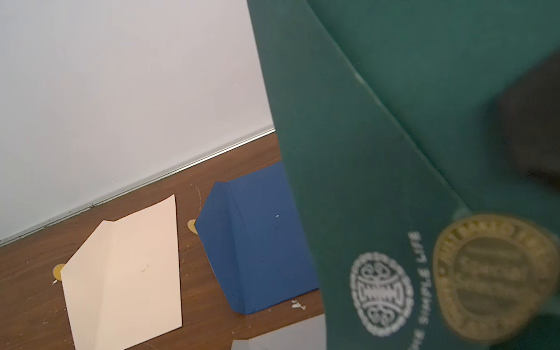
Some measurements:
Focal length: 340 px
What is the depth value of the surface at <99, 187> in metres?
0.591

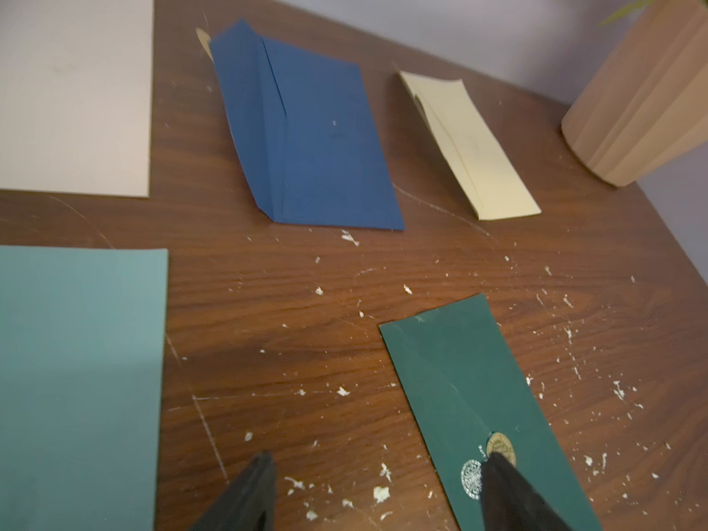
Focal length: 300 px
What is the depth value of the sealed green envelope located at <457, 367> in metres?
0.216

